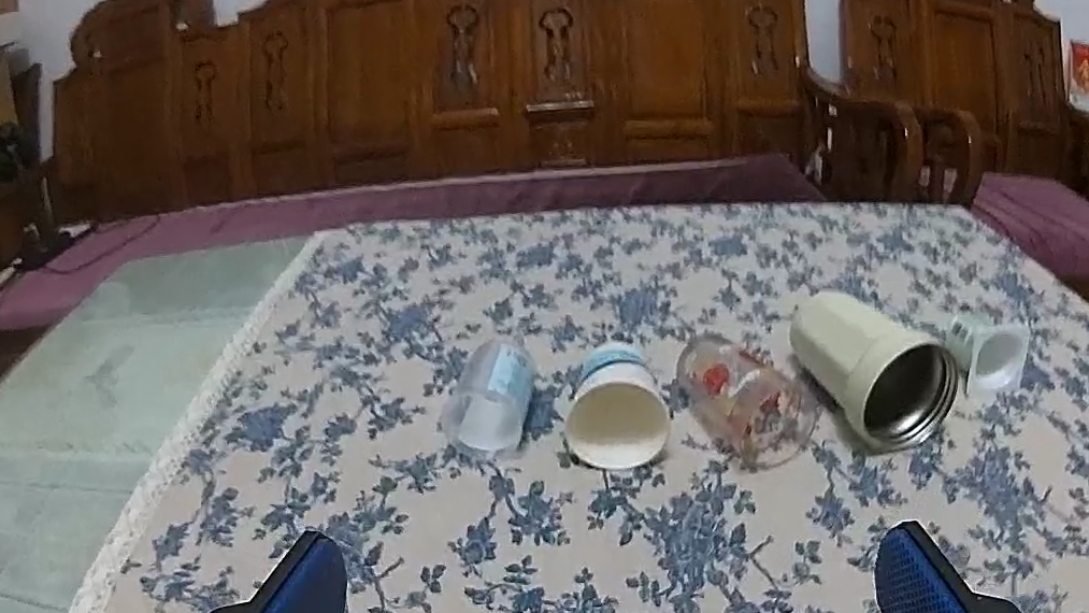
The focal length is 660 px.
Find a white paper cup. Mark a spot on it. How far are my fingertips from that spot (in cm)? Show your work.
Where the fingertips would meet: pixel (611, 519), depth: about 13.1 cm
White paper cup: pixel (616, 419), depth: about 44.2 cm
Forward = object depth - fingertip depth = 44.2 - 13.1 = 31.1 cm
Right of the fingertips: about 0.3 cm
Down from the fingertips: about 1.4 cm
Total distance = sqrt(forward^2 + right^2 + down^2) = sqrt(31.1^2 + 0.3^2 + 1.4^2) = 31.1 cm
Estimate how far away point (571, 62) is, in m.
1.42
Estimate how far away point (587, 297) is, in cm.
67.8
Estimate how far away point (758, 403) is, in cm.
42.3
